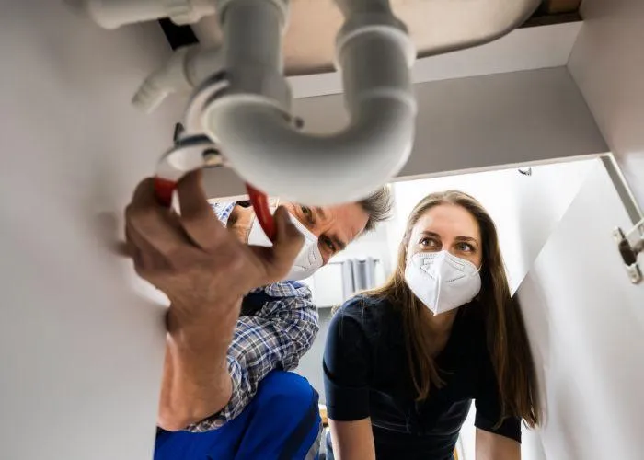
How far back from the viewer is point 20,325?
32 centimetres

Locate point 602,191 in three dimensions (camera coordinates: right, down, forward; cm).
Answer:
(41, -6, 72)

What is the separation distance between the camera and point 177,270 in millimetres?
440

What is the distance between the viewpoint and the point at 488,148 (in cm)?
75

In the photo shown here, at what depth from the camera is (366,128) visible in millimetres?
303

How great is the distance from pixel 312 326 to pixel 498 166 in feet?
1.64

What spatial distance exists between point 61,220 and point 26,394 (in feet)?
0.42

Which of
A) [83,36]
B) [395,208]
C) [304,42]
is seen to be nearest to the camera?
[83,36]

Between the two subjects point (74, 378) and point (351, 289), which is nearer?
point (74, 378)

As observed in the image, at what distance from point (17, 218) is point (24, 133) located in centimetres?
6

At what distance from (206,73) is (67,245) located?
173 millimetres

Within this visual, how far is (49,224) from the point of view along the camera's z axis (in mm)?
362

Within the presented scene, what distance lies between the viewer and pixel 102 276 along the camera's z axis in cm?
43

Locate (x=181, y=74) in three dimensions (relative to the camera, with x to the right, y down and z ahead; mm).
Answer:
(-117, -130, 410)

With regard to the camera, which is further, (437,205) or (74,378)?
(437,205)

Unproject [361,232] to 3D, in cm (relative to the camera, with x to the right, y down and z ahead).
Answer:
(9, 1, 120)

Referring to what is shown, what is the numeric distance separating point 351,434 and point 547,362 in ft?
1.52

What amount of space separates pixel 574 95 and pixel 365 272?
6.37 ft

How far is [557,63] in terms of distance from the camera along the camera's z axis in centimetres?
79

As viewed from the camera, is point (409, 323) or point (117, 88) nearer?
point (117, 88)

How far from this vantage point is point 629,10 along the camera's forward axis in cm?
60

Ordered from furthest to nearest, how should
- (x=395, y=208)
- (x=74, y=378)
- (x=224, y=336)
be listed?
1. (x=395, y=208)
2. (x=224, y=336)
3. (x=74, y=378)

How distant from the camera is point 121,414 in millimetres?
434
